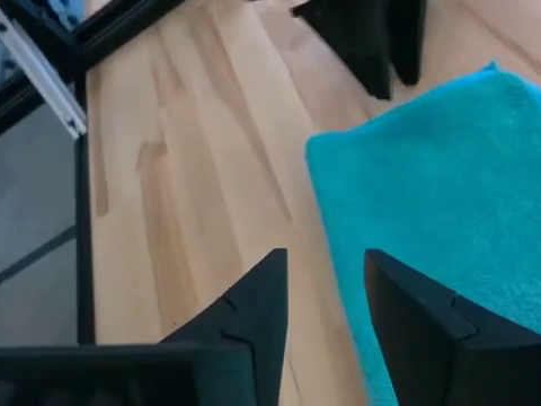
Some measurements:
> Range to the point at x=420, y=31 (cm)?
About 24.5 cm from the camera.
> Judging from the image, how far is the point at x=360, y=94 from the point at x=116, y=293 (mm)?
About 258 mm apart.
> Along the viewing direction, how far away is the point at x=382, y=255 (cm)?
Depth: 9.9 cm.
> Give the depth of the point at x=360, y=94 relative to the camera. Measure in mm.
It's about 282 mm away.
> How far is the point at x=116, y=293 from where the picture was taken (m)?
Its depth is about 0.317 m.
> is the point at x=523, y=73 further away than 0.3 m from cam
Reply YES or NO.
NO.
